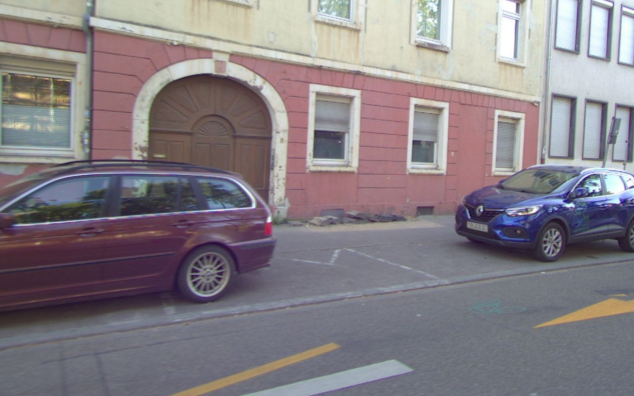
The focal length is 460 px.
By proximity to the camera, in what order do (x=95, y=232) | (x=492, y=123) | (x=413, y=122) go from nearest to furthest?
(x=95, y=232) < (x=413, y=122) < (x=492, y=123)

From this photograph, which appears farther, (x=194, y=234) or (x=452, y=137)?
(x=452, y=137)

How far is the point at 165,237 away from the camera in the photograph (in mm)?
4860

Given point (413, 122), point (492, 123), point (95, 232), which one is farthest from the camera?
point (492, 123)

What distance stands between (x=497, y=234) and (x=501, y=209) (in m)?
0.44

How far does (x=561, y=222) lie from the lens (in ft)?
26.5

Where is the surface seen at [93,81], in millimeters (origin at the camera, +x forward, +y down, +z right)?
(8117, -1975, -3915)

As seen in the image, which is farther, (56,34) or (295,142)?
(295,142)

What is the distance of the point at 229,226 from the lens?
5.29 meters

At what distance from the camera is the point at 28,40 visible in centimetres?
769

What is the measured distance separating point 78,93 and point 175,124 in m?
1.73

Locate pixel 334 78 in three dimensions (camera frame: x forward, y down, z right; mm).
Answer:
(10580, -2660, 420)

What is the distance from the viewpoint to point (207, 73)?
9.28 meters

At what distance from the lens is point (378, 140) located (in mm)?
11437

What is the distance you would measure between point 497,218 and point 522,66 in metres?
8.30

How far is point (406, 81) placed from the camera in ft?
38.4

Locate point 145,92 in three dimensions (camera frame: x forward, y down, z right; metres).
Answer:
(8.55, -1.87, -3.16)

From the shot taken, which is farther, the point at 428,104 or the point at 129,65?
the point at 428,104

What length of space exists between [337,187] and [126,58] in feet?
17.1

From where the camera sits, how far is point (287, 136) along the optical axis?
1013cm

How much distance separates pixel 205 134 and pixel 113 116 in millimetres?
1783

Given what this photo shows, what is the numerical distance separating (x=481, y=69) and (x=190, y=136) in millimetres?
8668

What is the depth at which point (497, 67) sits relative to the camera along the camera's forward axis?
1360cm
